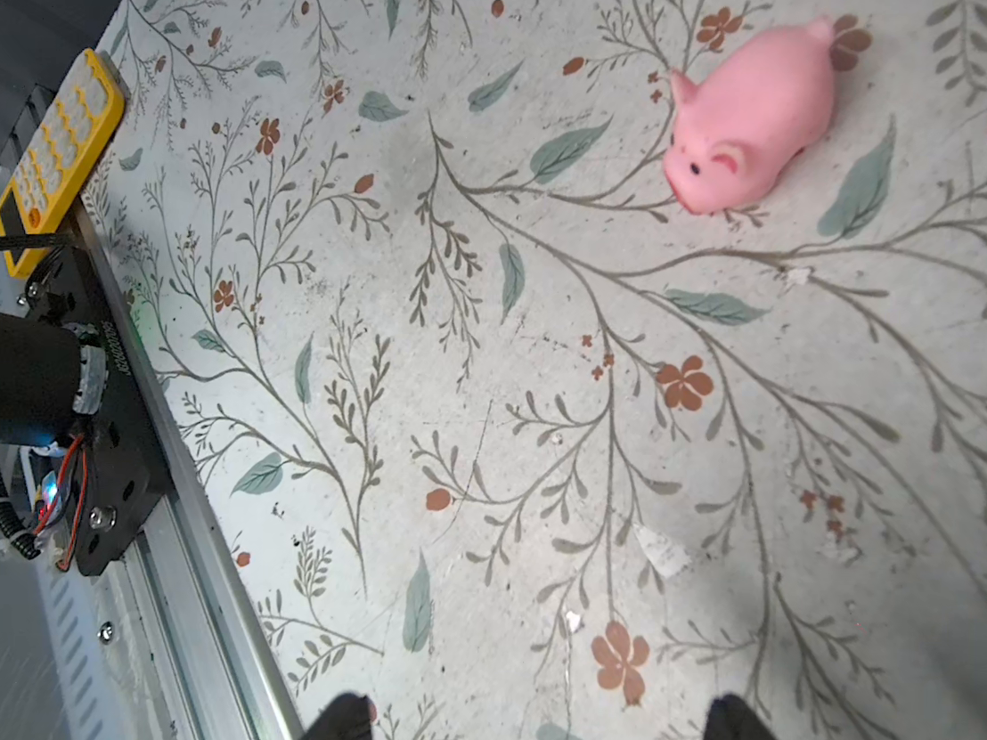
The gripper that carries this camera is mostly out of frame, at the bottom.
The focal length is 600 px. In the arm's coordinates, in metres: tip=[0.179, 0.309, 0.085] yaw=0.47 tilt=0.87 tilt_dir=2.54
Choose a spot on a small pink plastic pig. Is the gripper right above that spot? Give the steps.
Small pink plastic pig: at (756, 114)
Where the gripper would land: (674, 658)
Offset right in the image ≈ 0.039 m
Offset up in the image ≈ 0.123 m
Image right, in the arm's axes = (cos(yaw), sin(yaw)) = (cos(0.47), sin(0.47)) = (0.892, 0.453)
Image up, in the arm's axes = (-sin(yaw), cos(yaw)) = (-0.453, 0.892)
Move = offset right × image right + offset up × image up = 0.039 × (0.892, 0.453) + 0.123 × (-0.453, 0.892) = (-0.021, 0.127) m
Target = tip + move = (0.179, 0.309) + (-0.021, 0.127) = (0.158, 0.436) m
Length of the move = √((-0.021)² + 0.127²) = 0.129 m
Lined up (within 0.02 m)? 0.129 ≥ 0.02, so no
